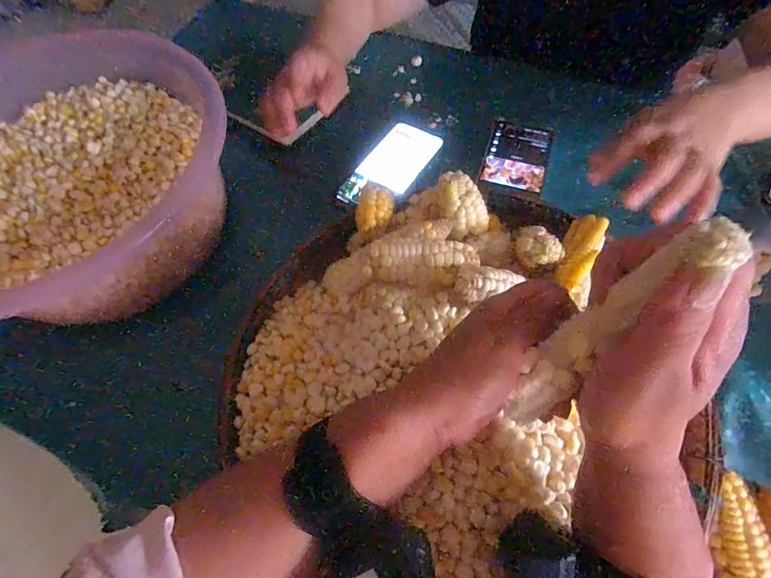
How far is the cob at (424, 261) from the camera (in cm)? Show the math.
Edges: (367, 255), (479, 264)
Real size across the view: about 9.3 cm
Size in the image = sqrt((479 - 367)^2 + (264 - 255)^2) = 112 px
Focal length: about 400 px
Depth = focal length * real size / size in the image = 400 * 9.3 / 112 = 33.2 cm
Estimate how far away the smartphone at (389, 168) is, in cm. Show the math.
Edges: (418, 128), (354, 203)
Real size across the view: about 12.6 cm
Size in the image = sqrt((418 - 354)^2 + (203 - 128)^2) = 99 px
Depth = focal length * real size / size in the image = 400 * 12.6 / 99 = 50.9 cm
